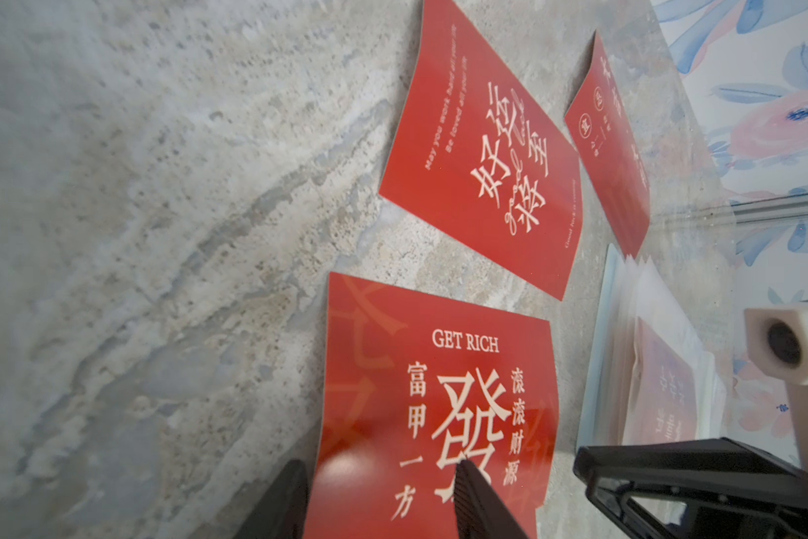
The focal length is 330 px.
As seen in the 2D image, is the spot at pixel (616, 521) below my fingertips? yes
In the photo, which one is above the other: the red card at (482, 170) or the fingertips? the red card at (482, 170)
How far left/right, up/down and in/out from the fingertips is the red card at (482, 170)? 4.4 cm right; 6.4 cm up; 8.8 cm forward
